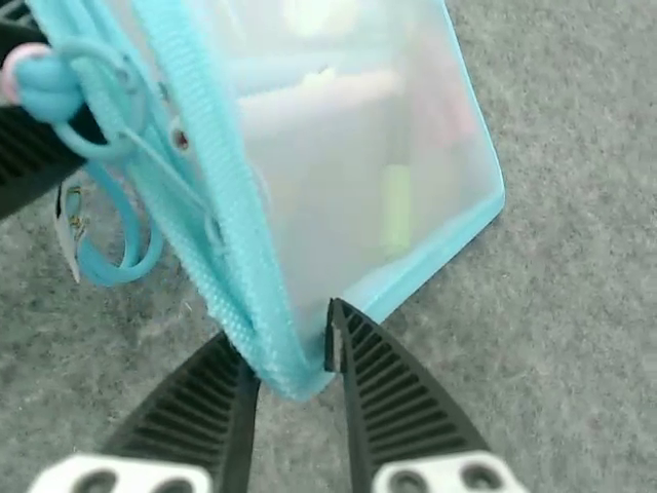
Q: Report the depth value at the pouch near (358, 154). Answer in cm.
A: 19.5 cm
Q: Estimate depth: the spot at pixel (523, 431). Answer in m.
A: 0.235 m
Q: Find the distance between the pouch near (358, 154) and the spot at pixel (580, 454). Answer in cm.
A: 19.3 cm
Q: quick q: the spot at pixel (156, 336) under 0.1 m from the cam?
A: nope
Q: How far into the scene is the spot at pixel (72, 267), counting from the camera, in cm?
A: 19.3 cm
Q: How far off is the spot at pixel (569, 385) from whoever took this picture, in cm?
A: 24.7 cm
